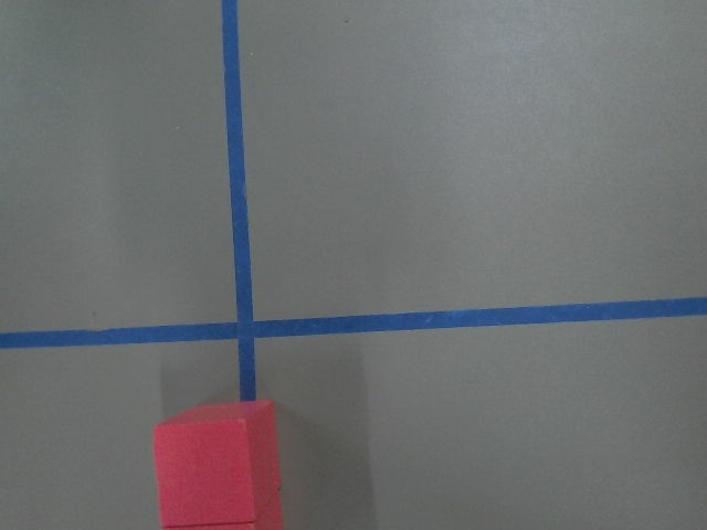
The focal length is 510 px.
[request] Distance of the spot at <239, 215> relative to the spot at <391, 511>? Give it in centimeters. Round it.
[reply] 20 cm
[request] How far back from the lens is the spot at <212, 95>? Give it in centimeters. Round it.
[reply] 32 cm
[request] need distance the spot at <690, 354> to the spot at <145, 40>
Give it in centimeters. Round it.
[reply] 38 cm
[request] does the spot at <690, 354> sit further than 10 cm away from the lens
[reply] yes
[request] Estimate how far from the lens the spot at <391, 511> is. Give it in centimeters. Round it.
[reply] 29 cm
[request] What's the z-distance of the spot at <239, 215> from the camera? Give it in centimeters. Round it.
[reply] 31 cm
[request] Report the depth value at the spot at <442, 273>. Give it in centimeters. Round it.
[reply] 30 cm
